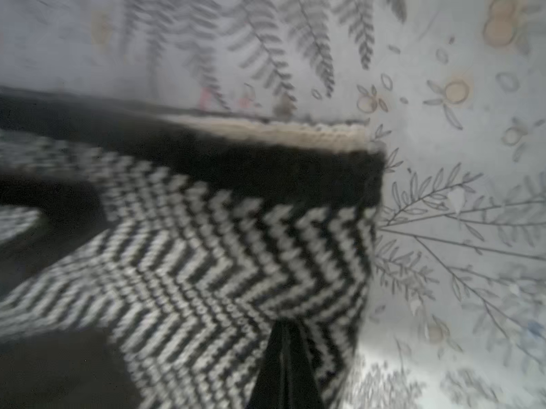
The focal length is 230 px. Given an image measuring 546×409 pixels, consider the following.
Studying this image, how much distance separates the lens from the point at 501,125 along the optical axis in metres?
0.086

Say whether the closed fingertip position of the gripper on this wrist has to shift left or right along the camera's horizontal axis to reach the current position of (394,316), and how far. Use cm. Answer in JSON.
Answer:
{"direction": "right", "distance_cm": 5.1}

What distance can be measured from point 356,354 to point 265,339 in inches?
1.76

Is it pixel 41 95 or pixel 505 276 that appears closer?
pixel 505 276

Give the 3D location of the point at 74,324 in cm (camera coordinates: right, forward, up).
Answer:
(-10.8, 13.1, -6.1)

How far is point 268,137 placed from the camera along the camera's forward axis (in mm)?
106

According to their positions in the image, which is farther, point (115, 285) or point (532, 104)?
point (115, 285)

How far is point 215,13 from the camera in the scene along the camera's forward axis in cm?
10.9

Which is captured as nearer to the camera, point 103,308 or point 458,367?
point 458,367

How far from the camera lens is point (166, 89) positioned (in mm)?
119

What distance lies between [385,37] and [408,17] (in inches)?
0.42

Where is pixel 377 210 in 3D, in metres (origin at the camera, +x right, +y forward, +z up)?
(0.046, 0.099, -0.002)

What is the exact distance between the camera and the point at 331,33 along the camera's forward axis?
9.8 centimetres

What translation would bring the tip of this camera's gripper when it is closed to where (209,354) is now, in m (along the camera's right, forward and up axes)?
(-0.037, 0.021, -0.019)

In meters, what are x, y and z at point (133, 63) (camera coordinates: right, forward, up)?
(-0.072, 0.123, 0.068)

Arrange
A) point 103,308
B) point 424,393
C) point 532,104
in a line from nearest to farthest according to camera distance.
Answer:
point 532,104 < point 424,393 < point 103,308

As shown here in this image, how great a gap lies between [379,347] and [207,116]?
13.3cm

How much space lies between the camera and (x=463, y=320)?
96 millimetres

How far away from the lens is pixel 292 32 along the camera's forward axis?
102mm

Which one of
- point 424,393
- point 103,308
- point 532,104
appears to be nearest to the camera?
point 532,104

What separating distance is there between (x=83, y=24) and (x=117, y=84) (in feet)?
0.117

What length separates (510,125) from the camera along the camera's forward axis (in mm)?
85

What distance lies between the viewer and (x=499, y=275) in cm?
9.1

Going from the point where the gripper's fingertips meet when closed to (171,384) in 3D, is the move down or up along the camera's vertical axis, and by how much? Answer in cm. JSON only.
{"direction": "down", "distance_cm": 3.8}

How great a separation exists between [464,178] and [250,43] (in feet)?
0.356

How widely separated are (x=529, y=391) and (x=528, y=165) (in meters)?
0.090

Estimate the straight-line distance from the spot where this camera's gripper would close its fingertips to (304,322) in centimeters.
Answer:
0.9
